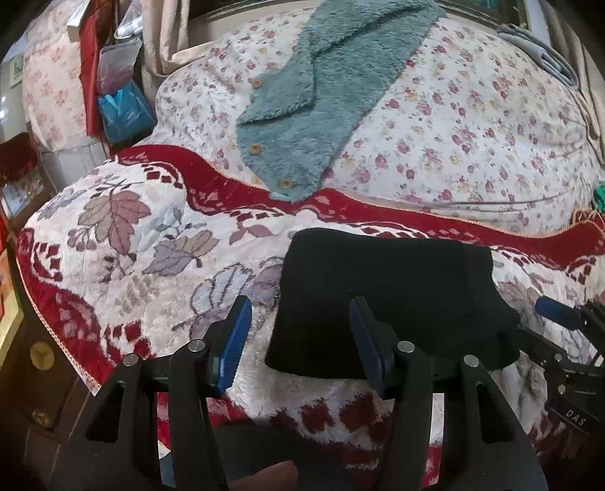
The real-world distance between point (441, 377) and point (325, 345) is approximately 0.10 m.
A straight line from point (240, 342) to point (302, 179) would be 0.42 m long.
Point (374, 286) is at a depth of 0.18 m.
The range from the camera to point (441, 377) is 0.06 m.
The depth of point (240, 342) is 0.10 m.
The photo places point (302, 179) at a depth of 0.48 m.
Measured from the camera, point (274, 81) is 0.45 m away.
Looking through the camera, point (325, 345) is about 0.15 m away.
